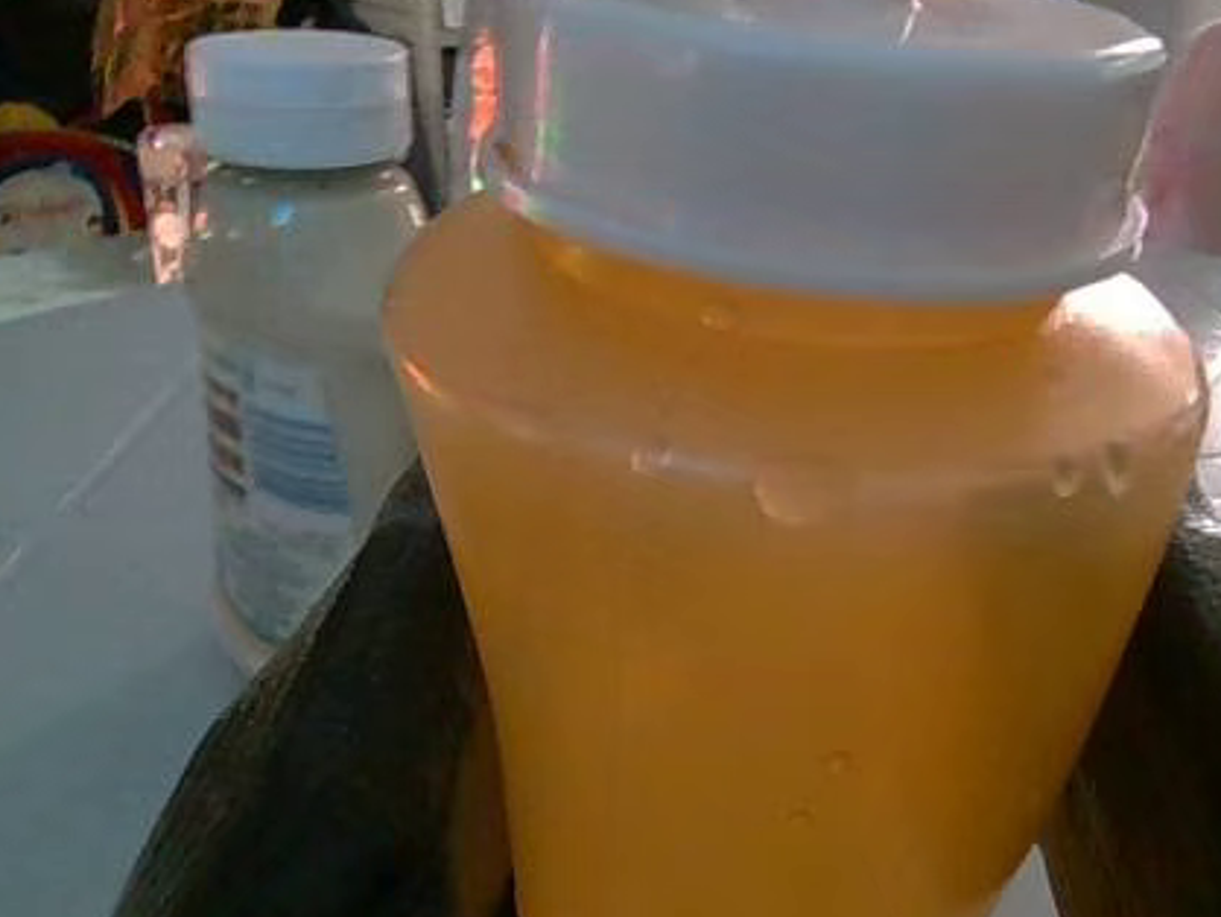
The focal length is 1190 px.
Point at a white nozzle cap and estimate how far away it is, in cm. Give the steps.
Position in the image: (281, 100)
Opposite edges: (191, 99), (407, 99)
Size in pixels = 407 - 191 = 216 px
True size ≈ 3.7 cm
Depth = focal length · true size / size in pixels = 1190 · 3.7 / 216 = 20.4 cm
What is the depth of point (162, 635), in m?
0.27
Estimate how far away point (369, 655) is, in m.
0.06
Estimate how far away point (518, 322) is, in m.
0.06
